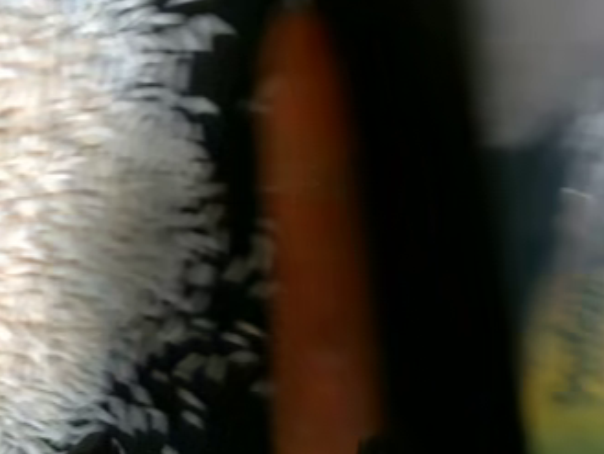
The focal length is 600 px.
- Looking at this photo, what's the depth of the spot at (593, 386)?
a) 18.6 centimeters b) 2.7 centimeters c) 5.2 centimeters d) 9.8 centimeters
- a) 18.6 centimeters
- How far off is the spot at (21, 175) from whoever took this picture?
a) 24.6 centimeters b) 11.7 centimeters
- b) 11.7 centimeters
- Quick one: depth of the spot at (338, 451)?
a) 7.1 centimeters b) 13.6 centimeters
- b) 13.6 centimeters
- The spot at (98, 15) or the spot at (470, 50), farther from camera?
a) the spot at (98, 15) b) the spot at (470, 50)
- b) the spot at (470, 50)
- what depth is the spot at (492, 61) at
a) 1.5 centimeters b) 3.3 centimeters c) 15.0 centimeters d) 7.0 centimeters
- c) 15.0 centimeters
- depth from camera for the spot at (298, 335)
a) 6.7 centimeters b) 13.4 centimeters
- b) 13.4 centimeters
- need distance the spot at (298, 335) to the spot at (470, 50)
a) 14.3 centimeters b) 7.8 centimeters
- b) 7.8 centimeters
